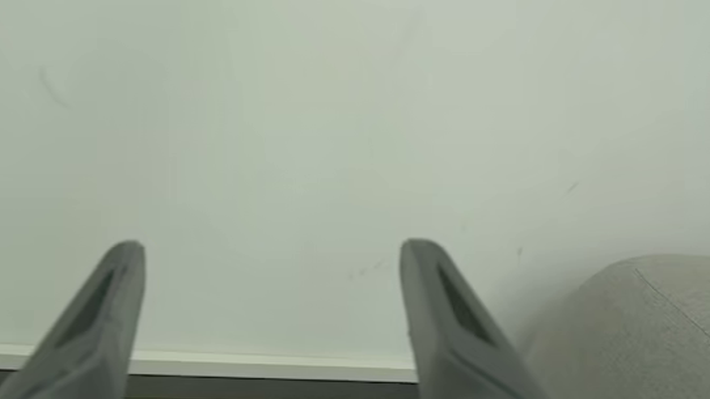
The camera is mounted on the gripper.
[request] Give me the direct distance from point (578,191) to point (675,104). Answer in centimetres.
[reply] Around 13.9 cm.
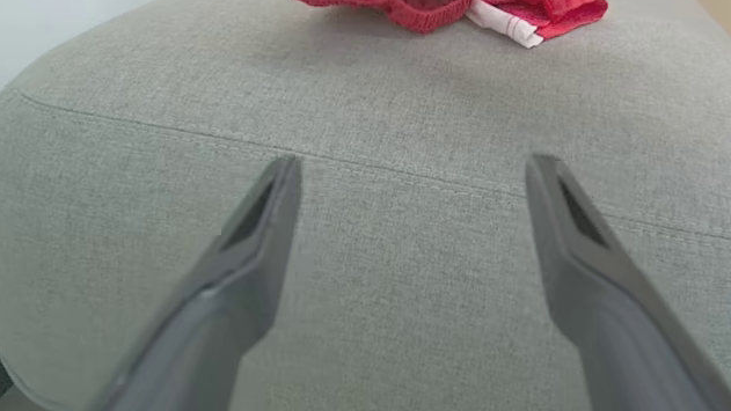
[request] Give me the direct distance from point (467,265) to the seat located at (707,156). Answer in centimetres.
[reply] Around 13.8 cm.
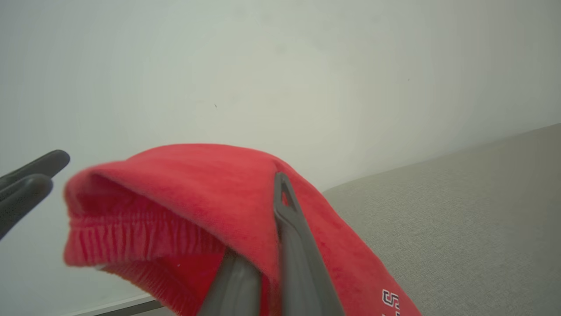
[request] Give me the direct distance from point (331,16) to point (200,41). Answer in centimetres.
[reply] Around 31.4 cm.
